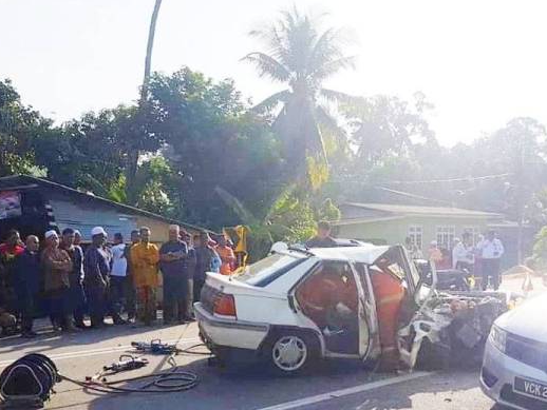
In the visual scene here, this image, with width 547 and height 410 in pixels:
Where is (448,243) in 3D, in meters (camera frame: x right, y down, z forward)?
(8.34, 1.86, 33.02)

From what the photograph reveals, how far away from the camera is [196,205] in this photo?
951 inches

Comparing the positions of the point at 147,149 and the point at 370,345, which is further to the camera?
the point at 147,149

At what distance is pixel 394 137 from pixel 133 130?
3923 centimetres

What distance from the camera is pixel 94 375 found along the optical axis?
7.86 m

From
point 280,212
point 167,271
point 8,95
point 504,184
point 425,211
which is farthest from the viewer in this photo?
point 504,184

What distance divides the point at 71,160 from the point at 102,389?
19238 mm

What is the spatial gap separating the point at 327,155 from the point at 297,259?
18.9m

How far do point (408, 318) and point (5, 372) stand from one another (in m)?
4.24

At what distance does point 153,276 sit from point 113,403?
571cm

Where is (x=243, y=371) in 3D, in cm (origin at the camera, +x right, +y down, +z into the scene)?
(-34, 191, 795)

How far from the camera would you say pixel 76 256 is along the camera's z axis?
11.4m

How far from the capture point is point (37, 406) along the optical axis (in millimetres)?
6442

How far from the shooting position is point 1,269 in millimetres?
11423

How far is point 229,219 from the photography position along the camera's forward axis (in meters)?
23.2

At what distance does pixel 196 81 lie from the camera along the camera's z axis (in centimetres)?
2483

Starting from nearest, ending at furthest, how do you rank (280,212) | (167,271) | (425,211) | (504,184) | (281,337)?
1. (281,337)
2. (167,271)
3. (280,212)
4. (425,211)
5. (504,184)

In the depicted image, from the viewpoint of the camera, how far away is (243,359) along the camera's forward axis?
744 centimetres

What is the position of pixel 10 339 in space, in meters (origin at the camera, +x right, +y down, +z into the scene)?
(-3.94, 2.02, 10.45)

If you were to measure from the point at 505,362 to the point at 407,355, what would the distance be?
213 centimetres

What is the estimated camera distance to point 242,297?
754 centimetres

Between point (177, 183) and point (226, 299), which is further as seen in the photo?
point (177, 183)

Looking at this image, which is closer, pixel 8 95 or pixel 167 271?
pixel 167 271
